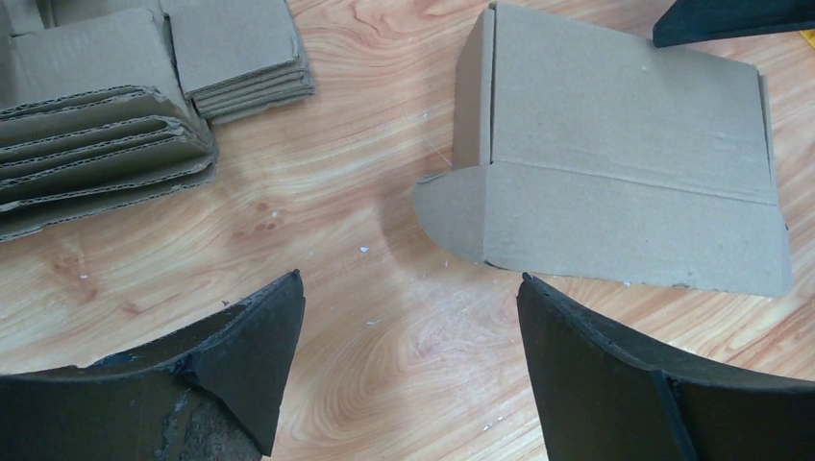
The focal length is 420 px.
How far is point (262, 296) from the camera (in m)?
0.115
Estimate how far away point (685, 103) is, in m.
0.229
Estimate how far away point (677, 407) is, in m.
0.061
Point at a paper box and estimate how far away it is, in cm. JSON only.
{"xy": [625, 163], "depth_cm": 21.1}
